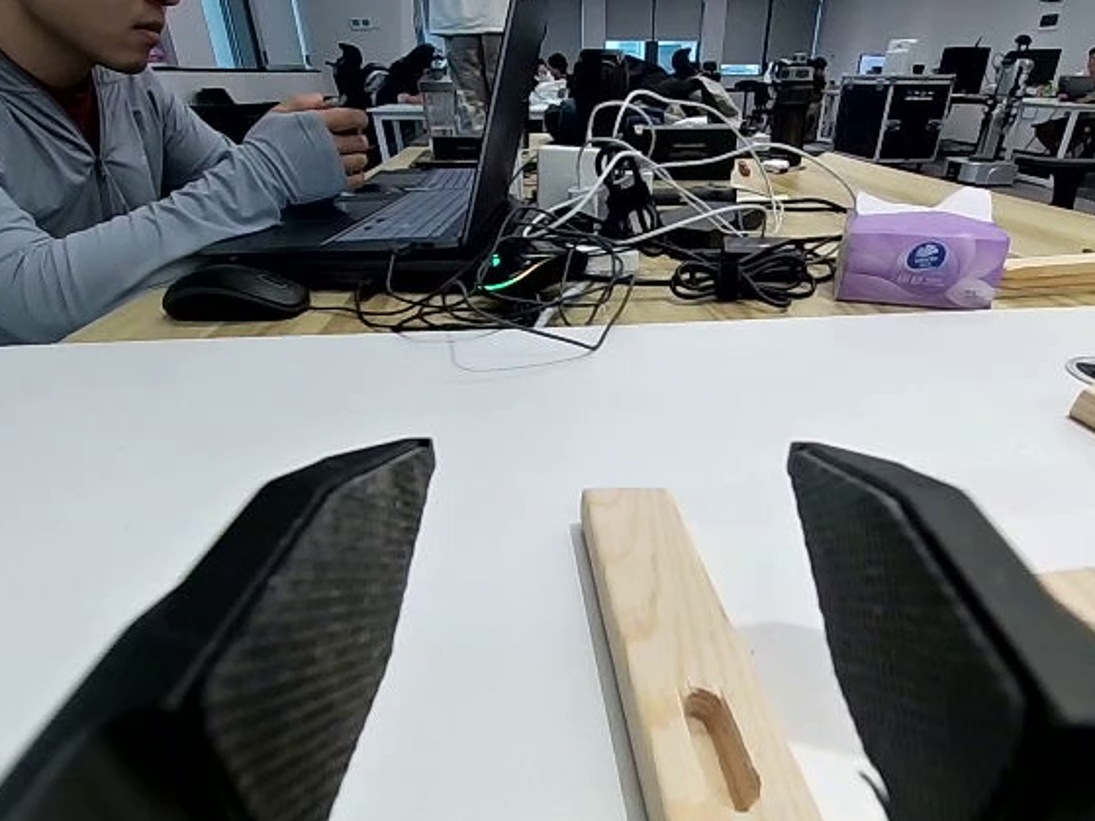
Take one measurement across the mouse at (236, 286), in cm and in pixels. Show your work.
Real size: about 4.4 cm
Opposite edges: (236, 265), (236, 320)
Size in the image = 320 - 265 = 55 px
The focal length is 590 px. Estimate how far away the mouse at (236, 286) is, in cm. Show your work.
Depth = focal length * real size / size in the image = 590 * 4.4 / 55 = 47.2 cm
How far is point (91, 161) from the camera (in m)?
0.645
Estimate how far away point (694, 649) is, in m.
0.172
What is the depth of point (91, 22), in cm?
57.7
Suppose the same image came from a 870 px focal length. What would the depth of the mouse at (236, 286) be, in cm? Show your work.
Depth = focal length * real size / size in the image = 870 * 4.4 / 55 = 69.6 cm
